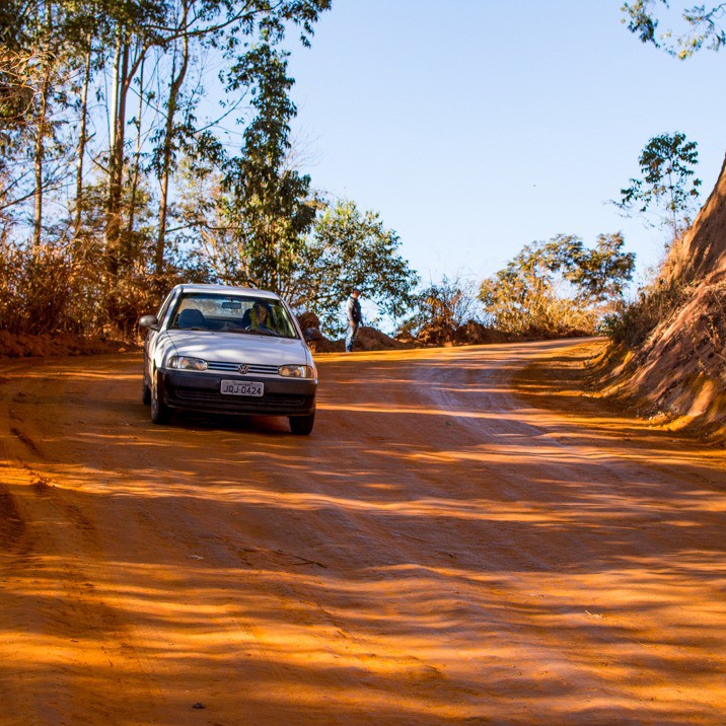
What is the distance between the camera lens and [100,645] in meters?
4.59

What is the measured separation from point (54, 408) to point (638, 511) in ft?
24.8

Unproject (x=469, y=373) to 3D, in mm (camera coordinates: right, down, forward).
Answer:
(2235, 222, 20969)

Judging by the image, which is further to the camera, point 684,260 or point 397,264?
point 397,264

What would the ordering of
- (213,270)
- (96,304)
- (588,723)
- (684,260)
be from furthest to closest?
(213,270)
(96,304)
(684,260)
(588,723)

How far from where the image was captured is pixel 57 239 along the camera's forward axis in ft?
77.9

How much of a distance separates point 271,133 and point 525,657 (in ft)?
91.5

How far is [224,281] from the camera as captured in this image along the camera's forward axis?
34.1m

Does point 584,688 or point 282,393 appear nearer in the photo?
point 584,688

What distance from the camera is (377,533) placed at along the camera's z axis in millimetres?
7152

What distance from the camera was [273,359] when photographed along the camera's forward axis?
11344 millimetres

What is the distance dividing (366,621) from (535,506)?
11.1 feet

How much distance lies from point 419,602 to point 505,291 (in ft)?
122

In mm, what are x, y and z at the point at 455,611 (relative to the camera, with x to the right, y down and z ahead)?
(505, 1356, 5469)

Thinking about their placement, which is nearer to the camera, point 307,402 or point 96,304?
point 307,402

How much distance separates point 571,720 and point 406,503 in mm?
4202

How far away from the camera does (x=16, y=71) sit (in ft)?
54.2

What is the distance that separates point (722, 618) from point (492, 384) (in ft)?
44.2

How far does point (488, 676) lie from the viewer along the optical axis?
4.52 meters

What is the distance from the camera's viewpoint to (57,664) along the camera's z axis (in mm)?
4289

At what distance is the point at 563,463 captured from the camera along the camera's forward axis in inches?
411

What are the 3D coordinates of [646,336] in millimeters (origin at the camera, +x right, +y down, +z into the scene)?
(5083, -482, 18000)

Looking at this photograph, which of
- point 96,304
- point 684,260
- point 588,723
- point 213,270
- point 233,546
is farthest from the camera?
point 213,270
